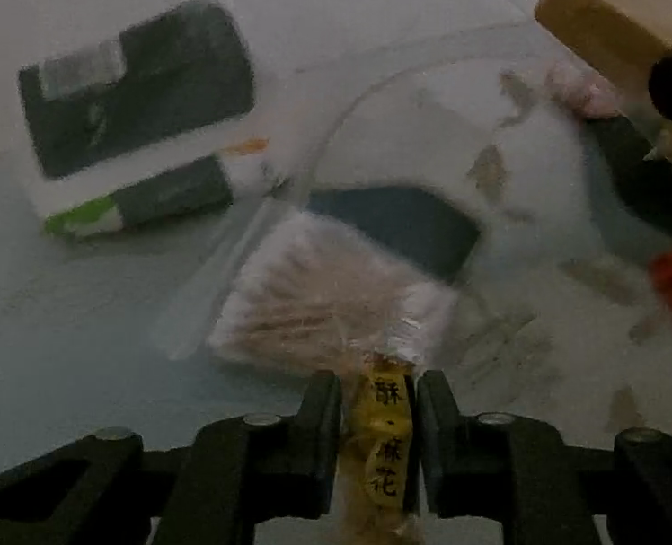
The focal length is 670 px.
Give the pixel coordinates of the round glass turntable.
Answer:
(564, 186)

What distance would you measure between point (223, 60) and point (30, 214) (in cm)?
10.6

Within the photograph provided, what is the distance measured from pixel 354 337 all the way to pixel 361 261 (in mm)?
32

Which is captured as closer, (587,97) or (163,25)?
(163,25)

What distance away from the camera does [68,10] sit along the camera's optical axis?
372mm

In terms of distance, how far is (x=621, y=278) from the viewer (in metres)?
0.264

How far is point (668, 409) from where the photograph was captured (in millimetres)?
226

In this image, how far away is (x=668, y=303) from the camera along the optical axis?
254 millimetres

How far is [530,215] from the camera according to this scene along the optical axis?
284 millimetres

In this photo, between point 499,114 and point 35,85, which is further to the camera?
point 499,114

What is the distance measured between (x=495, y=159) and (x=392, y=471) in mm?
209

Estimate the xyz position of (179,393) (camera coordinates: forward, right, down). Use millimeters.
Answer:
(224, -54, 42)

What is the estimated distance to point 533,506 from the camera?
76 mm

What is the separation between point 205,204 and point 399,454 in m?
0.166

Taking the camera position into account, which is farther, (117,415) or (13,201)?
(13,201)

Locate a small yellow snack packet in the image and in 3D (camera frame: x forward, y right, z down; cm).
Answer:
[382, 442], at (13.1, 0.9, 3.4)

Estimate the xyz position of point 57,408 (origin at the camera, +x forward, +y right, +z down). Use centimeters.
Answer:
(21.6, -9.6, 4.8)

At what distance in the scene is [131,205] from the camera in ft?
0.833

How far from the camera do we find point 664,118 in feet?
0.556
